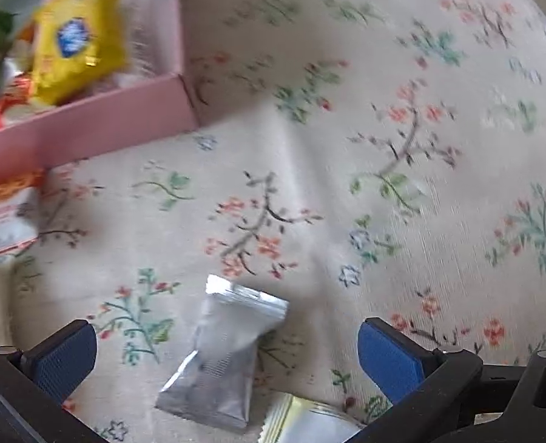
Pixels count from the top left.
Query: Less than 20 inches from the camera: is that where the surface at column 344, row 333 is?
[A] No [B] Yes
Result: [B] Yes
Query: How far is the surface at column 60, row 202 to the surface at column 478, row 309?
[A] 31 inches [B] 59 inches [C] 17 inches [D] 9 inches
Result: [D] 9 inches
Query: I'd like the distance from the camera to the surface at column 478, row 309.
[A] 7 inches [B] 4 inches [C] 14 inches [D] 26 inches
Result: [A] 7 inches
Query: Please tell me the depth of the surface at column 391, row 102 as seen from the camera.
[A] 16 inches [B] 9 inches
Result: [B] 9 inches
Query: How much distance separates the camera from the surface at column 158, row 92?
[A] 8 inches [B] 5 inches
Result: [A] 8 inches
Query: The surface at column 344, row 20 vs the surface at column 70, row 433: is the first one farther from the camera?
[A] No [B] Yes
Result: [B] Yes
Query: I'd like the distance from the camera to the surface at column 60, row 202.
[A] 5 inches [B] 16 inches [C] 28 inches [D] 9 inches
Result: [D] 9 inches
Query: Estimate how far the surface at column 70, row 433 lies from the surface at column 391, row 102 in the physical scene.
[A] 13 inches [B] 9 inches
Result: [B] 9 inches
